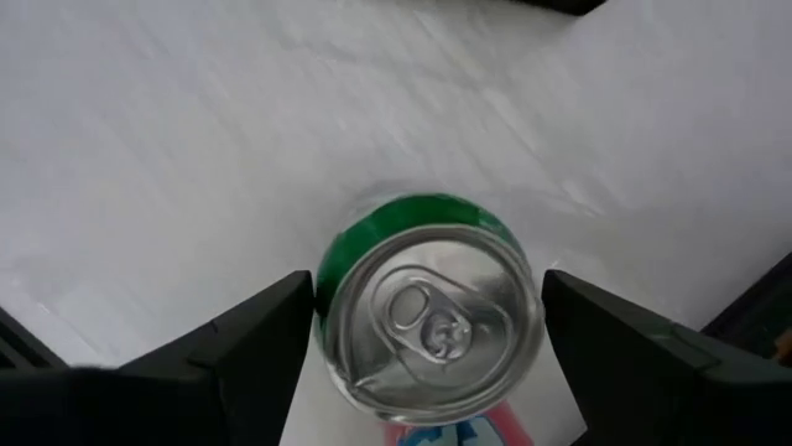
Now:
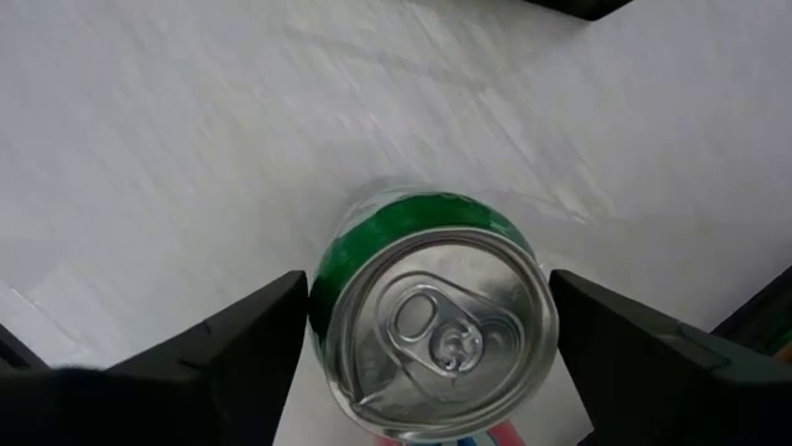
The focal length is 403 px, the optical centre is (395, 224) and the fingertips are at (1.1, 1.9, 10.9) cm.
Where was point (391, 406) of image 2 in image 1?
[384, 389]
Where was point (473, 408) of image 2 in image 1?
[464, 394]
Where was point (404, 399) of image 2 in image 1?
[397, 383]
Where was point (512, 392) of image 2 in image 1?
[501, 380]
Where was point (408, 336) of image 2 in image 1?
[402, 324]
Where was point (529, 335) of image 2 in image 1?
[516, 326]
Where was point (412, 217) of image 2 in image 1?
[405, 216]
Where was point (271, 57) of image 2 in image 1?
[272, 68]
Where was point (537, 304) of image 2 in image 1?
[523, 297]
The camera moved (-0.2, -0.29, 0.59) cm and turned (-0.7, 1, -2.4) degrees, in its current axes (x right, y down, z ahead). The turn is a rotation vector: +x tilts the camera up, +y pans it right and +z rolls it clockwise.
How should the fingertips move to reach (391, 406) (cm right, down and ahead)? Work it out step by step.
Match in image 1: (384, 389)
Lens distortion: small
Corrected for the turn = (384, 389) rotated by (0.7, -1, 2.4) degrees = (370, 383)
Shift in y = 383 - 406 = -23 px
Pixels from centre = 383 - 224 = 159 px
Depth = (focal length * move down - pixels from centre * move ahead) / shift = (403 * (-0.29) - 159 * 0.59) / (-23) = (-116.87 - 93.81) / (-23) = -210.68 / (-23) = 9.2 cm
Right of the camera = (x - centre x) * depth / focal length = (391 - 395) * 9.2 / 403 = -0.1 cm
Down from the camera = (y - centre y) * depth / focal length = (406 - 224) * 9.2 / 403 = 4.2 cm
From the fingertips = (right, down, depth) - fingertips = (-0.1, 4.2, 9.2) - (1.1, 1.9, 10.9) = (-1.2, 2.3, -1.7) cm
Would closing now pinch that exact spot? maybe
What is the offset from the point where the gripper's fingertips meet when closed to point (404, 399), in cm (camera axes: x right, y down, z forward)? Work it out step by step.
Match in image 1: (397, 383)
Lens distortion: small
Corrected for the turn = (397, 383) rotated by (0.7, -1, 2.4) degrees = (383, 377)
Shift in y = 377 - 399 = -22 px
Pixels from centre = 377 - 224 = 153 px
Depth = (focal length * move down - pixels from centre * move ahead) / shift = (403 * (-0.29) - 153 * 0.59) / (-22) = (-116.87 - 90.27) / (-22) = -207.14 / (-22) = 9.4 cm
Right of the camera = (x - centre x) * depth / focal length = (404 - 395) * 9.4 / 403 = 0.2 cm
Down from the camera = (y - centre y) * depth / focal length = (399 - 224) * 9.4 / 403 = 4.1 cm
From the fingertips = (right, down, depth) - fingertips = (0.2, 4.1, 9.4) - (1.1, 1.9, 10.9) = (-0.9, 2.2, -1.5) cm
Would closing now pinch that exact spot? maybe
